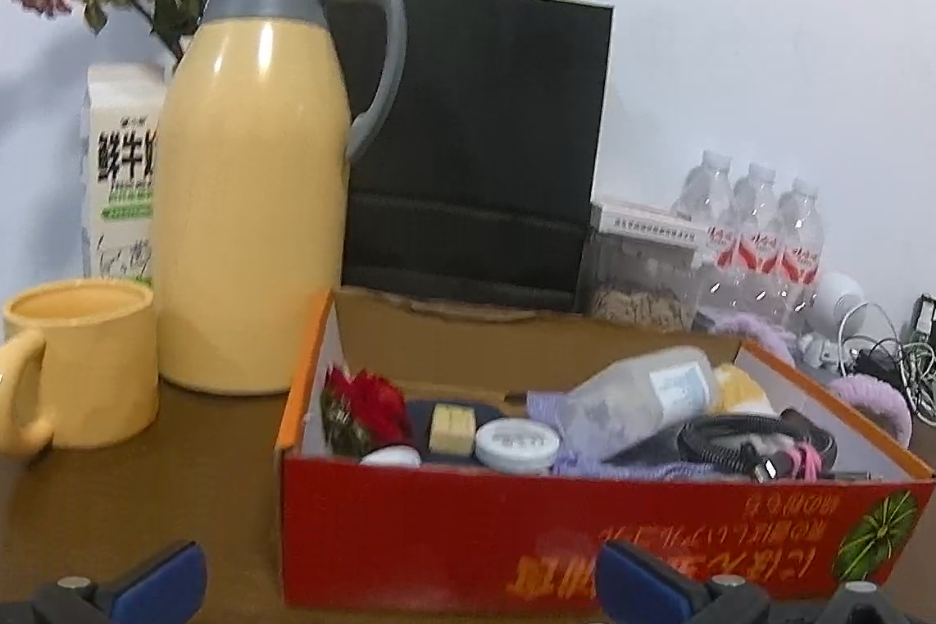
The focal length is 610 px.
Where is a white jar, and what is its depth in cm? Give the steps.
Pixel: (516, 443)
Edge pixels: (475, 442), (559, 450)
Apparent size = sqrt((559 - 475)^2 + (450 - 442)^2) = 84 px
Real size: about 4.0 cm
Distance from the camera = focal length * real size / apparent size = 610 * 4.0 / 84 = 29.0 cm
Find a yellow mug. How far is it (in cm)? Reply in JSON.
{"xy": [77, 362], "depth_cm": 29.4}
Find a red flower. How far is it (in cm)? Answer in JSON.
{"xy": [361, 405], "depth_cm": 28.3}
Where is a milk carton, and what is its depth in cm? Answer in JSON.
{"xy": [119, 174], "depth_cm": 43.2}
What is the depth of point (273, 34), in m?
0.333
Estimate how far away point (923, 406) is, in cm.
55.6
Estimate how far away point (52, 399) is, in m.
0.296
